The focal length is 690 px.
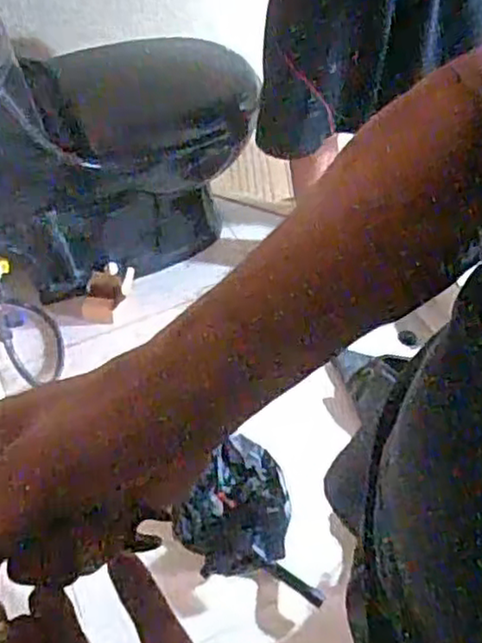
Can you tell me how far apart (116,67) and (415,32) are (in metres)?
0.562

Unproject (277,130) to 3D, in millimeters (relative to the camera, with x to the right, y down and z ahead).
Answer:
(65, -339, 1187)

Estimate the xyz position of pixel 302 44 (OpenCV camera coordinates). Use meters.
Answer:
(0.098, -0.442, 1.050)

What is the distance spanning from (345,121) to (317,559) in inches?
31.68

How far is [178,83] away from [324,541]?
93.2 cm

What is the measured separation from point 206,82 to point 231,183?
0.335m

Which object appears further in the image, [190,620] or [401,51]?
[190,620]

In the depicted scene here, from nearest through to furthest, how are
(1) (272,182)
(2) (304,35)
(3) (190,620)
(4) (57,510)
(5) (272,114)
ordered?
(4) (57,510) → (2) (304,35) → (5) (272,114) → (3) (190,620) → (1) (272,182)

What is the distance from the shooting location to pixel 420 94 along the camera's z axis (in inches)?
13.31

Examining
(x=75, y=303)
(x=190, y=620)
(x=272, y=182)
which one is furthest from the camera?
(x=272, y=182)

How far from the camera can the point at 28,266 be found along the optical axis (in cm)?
136.1

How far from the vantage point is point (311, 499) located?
140.9cm

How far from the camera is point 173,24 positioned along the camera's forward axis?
173.1cm

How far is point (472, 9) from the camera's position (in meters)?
1.066

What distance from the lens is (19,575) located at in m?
0.335

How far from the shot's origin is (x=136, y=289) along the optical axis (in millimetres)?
1537

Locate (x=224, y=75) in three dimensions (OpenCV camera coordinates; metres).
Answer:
(-0.035, -0.511, 1.378)

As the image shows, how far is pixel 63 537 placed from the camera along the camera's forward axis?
1.134 feet

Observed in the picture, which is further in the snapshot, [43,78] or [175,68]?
[175,68]

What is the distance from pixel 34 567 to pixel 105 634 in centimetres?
4.5

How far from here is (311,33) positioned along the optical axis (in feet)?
3.389

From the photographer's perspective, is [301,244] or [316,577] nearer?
[301,244]

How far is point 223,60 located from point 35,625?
4.054 feet
